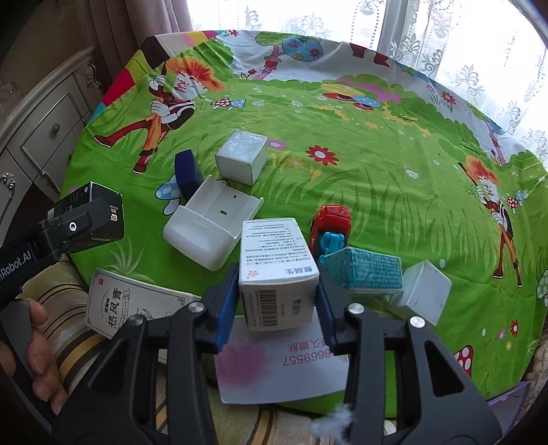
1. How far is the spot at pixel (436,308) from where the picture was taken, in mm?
121 millimeters.
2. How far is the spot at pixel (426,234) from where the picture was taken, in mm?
190 millimeters.
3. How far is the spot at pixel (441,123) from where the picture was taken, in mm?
319 millimeters.
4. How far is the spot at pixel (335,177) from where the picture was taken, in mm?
228 millimeters.
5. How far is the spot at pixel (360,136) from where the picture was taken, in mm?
271 millimeters.
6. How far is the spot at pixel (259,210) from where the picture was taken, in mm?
204 millimeters.
